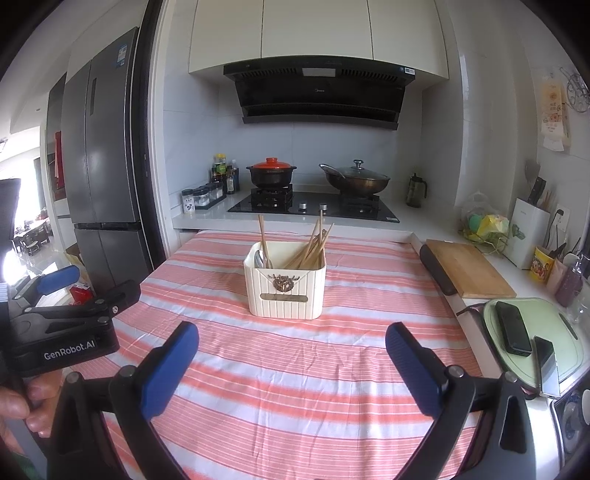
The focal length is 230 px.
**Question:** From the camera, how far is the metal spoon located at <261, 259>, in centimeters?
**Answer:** 52.9 centimeters

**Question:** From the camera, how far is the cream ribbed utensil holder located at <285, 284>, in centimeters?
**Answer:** 43.6 centimeters

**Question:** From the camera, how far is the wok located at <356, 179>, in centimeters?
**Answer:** 91.4 centimeters

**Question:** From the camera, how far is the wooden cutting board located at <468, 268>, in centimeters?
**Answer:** 50.6 centimeters

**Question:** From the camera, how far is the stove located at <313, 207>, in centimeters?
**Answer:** 103.1 centimeters

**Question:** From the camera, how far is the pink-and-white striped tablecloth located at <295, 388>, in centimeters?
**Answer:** 32.9 centimeters

